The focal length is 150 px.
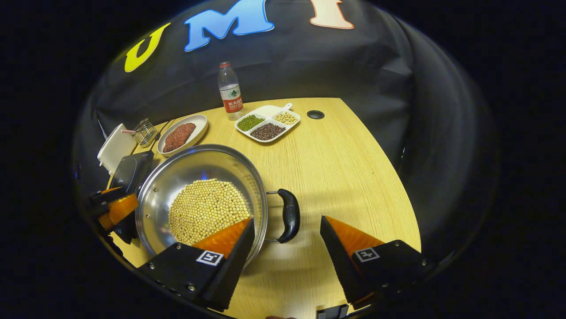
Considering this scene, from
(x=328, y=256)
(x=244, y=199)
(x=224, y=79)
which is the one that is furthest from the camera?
(x=224, y=79)

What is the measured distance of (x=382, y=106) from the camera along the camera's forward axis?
480mm

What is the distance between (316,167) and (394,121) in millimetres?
555

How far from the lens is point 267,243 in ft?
0.63

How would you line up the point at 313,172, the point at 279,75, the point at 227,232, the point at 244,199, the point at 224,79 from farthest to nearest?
the point at 279,75
the point at 224,79
the point at 313,172
the point at 244,199
the point at 227,232

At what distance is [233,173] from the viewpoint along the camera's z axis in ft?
0.84

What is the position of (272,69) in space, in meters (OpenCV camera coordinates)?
(-0.041, -0.393, 0.420)

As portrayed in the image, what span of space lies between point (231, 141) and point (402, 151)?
2.639 feet

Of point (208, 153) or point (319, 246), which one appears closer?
point (319, 246)

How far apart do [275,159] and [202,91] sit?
0.49 metres

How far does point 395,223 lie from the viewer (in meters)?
0.18

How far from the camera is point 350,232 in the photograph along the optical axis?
102 millimetres

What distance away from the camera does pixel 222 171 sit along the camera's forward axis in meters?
0.27

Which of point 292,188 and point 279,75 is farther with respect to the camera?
point 279,75

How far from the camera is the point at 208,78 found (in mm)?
412

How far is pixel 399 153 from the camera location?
0.58 m

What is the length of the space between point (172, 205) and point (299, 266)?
297mm

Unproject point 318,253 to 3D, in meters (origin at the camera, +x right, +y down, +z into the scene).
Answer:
(0.054, 0.158, 0.173)

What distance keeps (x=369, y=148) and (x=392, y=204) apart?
6.63 inches

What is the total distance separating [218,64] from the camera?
14.63 inches

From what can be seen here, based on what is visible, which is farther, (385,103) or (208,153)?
(385,103)

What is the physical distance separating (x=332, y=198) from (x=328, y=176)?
2.12 inches

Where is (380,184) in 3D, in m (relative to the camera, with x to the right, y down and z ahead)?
(0.201, 0.051, 0.241)
